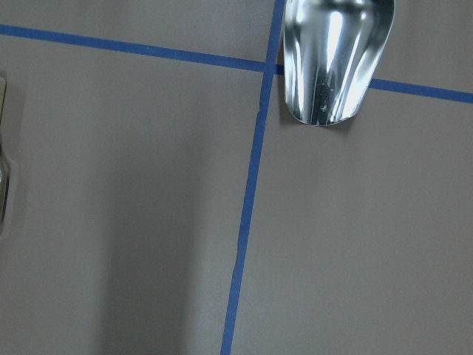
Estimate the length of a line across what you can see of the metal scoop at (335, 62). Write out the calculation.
True size ≈ 8.2 cm
Endpoints: (284, 62), (377, 62)
Size in the image = 377 - 284 = 93 px
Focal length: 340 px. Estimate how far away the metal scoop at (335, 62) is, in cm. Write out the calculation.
Depth = focal length × true size / size in the image = 340 × 8.2 / 93 = 30.0 cm
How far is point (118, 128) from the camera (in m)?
0.341
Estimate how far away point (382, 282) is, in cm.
34.0
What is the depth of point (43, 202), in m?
0.342
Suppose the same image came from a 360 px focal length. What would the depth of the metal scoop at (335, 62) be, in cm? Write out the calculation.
Depth = focal length × true size / size in the image = 360 × 8.2 / 93 = 31.7 cm
